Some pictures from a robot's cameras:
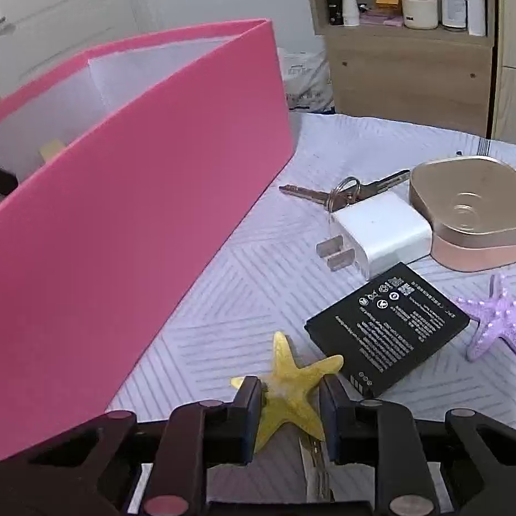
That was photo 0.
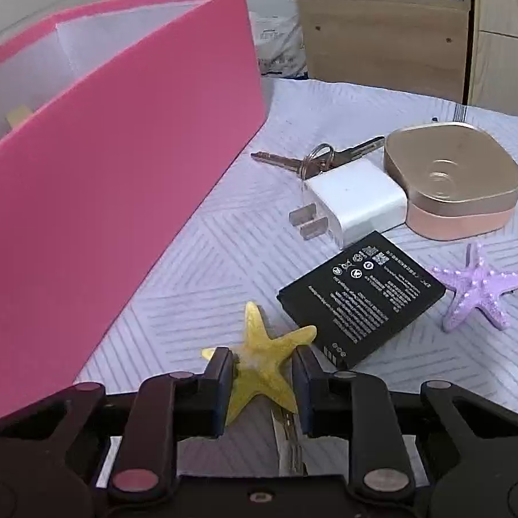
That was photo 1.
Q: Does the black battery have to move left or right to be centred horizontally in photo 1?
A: Left
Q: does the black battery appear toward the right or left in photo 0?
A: Right
